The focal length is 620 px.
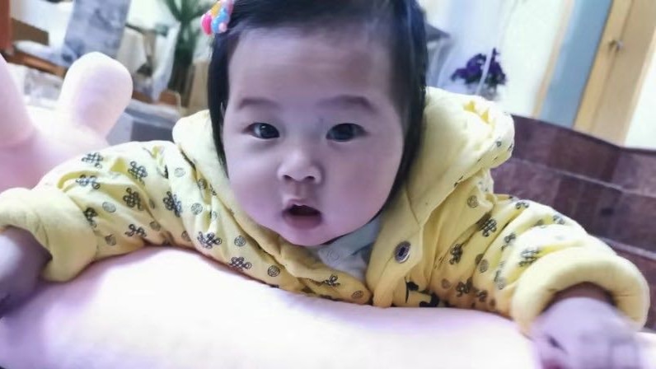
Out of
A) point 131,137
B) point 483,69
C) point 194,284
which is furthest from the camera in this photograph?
point 483,69

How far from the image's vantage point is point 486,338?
0.47 m

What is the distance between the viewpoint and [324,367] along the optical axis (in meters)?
0.44

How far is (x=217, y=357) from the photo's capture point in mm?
448

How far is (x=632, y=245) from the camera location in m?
1.71

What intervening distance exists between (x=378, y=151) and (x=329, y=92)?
7 cm

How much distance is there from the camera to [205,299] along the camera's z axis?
0.50m

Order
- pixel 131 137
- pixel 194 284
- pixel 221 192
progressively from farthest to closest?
pixel 131 137 > pixel 221 192 > pixel 194 284

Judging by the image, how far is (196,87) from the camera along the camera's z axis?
2.46 m

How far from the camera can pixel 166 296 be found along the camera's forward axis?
0.50m

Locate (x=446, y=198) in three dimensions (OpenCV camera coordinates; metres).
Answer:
(0.11, 0.01, 0.59)

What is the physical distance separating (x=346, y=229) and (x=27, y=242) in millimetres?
278

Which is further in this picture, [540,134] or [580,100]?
[580,100]

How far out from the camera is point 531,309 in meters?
0.47

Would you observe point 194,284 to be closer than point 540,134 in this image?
Yes

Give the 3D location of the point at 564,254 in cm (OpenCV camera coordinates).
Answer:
(18, 5, 48)

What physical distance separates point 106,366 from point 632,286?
396 mm

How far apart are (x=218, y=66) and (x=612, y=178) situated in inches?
63.8

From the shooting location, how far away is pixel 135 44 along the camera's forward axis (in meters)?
2.36

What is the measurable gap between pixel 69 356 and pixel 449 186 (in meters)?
0.35

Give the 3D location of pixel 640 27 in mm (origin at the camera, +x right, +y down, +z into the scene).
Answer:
(1157, -581, 2291)

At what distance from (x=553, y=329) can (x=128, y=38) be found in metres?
2.21

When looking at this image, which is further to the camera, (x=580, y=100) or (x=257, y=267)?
(x=580, y=100)
